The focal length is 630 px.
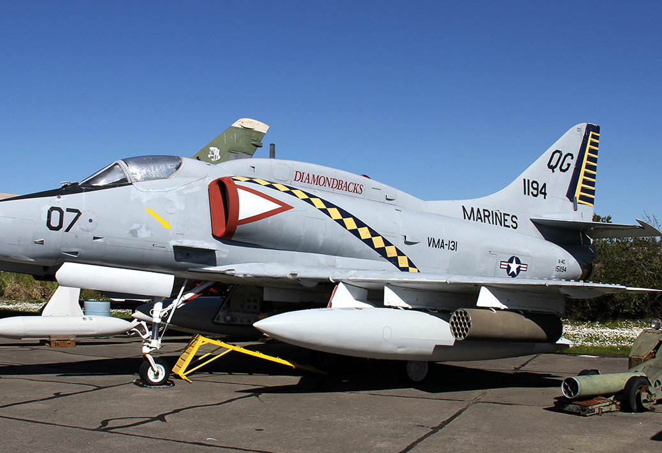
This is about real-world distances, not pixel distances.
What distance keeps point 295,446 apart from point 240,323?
5.05 meters

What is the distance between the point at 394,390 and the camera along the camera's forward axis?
345 inches

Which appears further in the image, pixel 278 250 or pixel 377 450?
pixel 278 250

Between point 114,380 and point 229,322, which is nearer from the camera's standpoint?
point 114,380

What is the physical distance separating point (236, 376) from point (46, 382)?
270 cm

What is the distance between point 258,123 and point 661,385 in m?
11.7

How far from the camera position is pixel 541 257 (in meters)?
12.5

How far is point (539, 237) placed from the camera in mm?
13397

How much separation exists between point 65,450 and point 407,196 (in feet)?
25.9

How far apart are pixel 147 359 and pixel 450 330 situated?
13.6 feet

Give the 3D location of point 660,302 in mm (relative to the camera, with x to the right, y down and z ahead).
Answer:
(11037, 2572, 21706)

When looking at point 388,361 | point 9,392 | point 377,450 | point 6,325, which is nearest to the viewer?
point 377,450

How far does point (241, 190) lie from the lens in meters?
8.88

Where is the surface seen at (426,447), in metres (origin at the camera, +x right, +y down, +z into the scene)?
(0.85, 1.97, 5.56)

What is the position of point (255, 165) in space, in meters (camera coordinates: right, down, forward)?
(-1.16, -0.94, 9.71)

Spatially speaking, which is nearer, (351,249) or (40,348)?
(351,249)

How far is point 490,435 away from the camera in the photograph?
6119 millimetres

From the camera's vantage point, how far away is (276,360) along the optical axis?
8.76 m

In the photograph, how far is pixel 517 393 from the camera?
878 cm

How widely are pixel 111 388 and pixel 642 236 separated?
9.92m

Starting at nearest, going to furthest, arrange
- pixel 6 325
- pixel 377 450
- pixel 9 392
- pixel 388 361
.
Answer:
pixel 377 450 < pixel 9 392 < pixel 6 325 < pixel 388 361

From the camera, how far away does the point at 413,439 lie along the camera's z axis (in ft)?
19.2

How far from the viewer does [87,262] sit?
8.16 m
